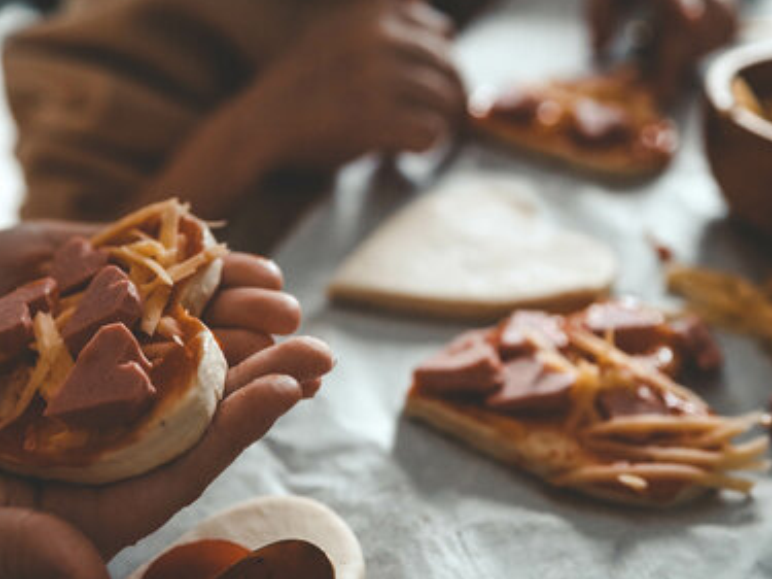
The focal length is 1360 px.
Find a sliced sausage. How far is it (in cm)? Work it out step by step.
Position in the image: (106, 382)
Edges: (73, 421), (138, 343)
Size in the image = √((138 − 73)² + (421 − 343)²) = 102 px
Physical size ≈ 2.5 cm
Depth = focal length × physical size / size in the image = 1360 × 2.5 / 102 = 33.3 cm
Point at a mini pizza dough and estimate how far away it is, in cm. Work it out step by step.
Position in the image: (474, 256)
Edges: (342, 264), (612, 252)
Size in the image = √((612 − 342)² + (264 − 252)²) = 270 px
Physical size ≈ 10.0 cm
Depth = focal length × physical size / size in the image = 1360 × 10.0 / 270 = 50.4 cm
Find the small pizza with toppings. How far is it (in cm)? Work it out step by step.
Position in the image: (591, 404)
Edges: (418, 367), (764, 437)
Size in the image = √((764 − 418)² + (437 − 367)²) = 353 px
Physical size ≈ 10.8 cm
Depth = focal length × physical size / size in the image = 1360 × 10.8 / 353 = 41.6 cm
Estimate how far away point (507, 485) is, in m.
0.413
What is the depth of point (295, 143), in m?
0.557
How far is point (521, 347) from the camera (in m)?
0.431
